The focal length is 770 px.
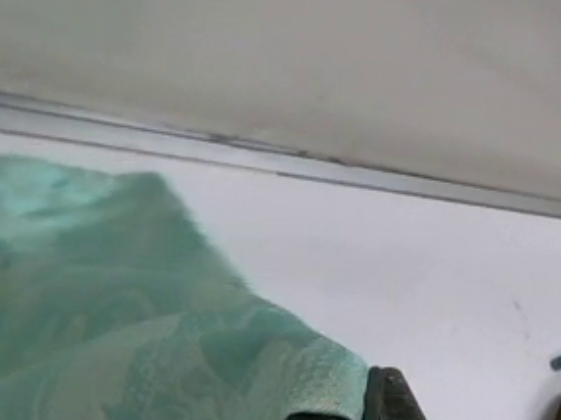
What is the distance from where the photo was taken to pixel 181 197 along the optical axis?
0.641m

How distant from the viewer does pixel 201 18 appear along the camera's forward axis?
59.3 centimetres

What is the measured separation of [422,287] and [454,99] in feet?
0.582

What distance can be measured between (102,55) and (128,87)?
3.9cm

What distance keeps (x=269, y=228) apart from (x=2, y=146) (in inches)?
8.36

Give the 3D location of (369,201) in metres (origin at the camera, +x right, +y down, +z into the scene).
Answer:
(0.087, -0.008, 0.739)

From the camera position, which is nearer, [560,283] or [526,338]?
[526,338]

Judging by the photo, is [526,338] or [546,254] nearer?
[526,338]

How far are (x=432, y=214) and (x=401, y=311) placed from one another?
0.426ft

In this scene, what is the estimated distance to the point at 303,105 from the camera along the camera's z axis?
2.270ft

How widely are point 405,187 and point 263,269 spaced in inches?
8.14

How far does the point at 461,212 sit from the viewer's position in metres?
0.789

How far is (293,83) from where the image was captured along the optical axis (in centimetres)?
66.7

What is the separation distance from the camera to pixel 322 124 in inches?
28.35

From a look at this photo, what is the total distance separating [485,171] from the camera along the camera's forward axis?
2.717 ft

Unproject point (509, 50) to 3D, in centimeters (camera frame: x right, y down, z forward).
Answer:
(20.0, -14.0, 66.7)

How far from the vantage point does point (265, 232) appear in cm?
66.3

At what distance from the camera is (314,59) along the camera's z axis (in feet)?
2.116

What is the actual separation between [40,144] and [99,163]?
4.4cm

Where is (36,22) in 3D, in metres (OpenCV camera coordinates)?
(-0.166, -0.128, 0.577)
